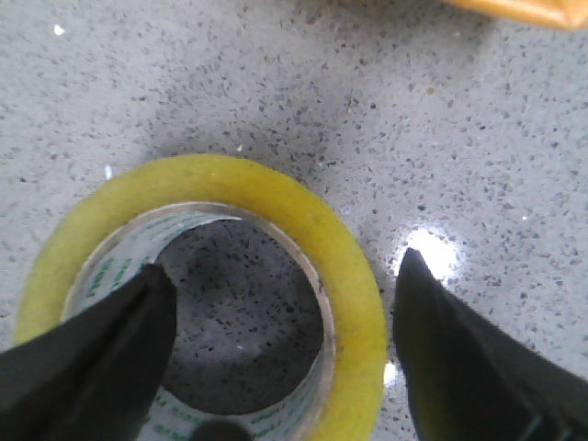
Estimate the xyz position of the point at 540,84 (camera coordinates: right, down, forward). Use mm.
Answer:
(97, -45, 179)

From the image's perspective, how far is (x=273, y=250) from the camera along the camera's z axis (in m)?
0.181

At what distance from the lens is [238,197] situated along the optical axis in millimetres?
136

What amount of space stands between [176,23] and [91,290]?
0.117 metres

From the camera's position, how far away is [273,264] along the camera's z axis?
181 mm

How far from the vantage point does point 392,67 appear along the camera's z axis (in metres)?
0.185

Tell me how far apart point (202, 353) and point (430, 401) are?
0.352ft

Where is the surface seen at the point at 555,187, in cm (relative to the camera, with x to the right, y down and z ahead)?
(10.0, -0.5, 17.5)

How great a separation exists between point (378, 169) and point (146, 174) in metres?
0.090

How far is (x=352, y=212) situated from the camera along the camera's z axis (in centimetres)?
18.0

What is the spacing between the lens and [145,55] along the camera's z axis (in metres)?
0.194

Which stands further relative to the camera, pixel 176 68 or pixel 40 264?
pixel 176 68

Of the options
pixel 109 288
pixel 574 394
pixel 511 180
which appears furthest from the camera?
pixel 511 180

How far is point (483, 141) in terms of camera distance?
0.586ft

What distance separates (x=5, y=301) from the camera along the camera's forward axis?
0.188 metres

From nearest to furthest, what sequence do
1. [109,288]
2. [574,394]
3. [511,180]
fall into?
1. [574,394]
2. [109,288]
3. [511,180]

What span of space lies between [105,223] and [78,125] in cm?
7.6

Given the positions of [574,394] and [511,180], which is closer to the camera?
[574,394]

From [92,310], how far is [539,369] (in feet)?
0.261

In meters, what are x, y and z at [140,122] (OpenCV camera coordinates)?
(-0.065, -0.033, 0.191)

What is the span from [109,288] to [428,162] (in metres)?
0.127

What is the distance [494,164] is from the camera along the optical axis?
0.177 meters
